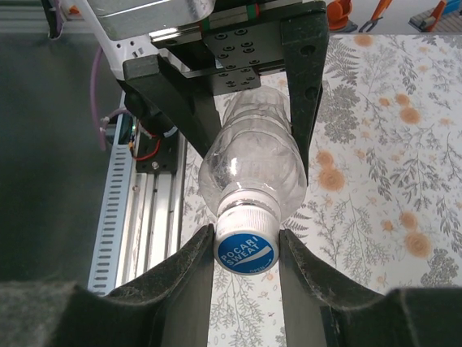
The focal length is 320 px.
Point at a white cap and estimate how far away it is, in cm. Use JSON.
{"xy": [248, 225], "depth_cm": 13.4}
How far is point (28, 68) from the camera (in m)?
0.657
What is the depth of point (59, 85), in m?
0.638
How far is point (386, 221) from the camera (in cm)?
52.6
